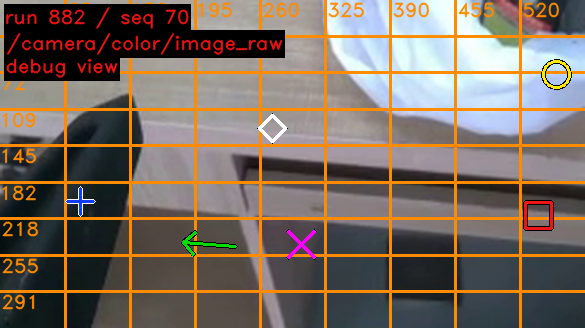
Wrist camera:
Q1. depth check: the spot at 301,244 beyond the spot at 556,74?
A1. Yes

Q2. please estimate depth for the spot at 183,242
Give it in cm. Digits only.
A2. 107.1

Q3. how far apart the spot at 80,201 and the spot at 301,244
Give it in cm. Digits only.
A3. 83.0

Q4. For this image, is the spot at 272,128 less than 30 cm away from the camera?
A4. No

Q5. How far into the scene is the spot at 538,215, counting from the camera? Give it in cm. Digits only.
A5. 53.6

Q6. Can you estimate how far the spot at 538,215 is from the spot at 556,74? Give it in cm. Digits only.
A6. 19.0

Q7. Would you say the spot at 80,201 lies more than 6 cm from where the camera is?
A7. Yes

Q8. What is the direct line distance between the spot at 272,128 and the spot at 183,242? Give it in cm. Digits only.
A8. 64.1

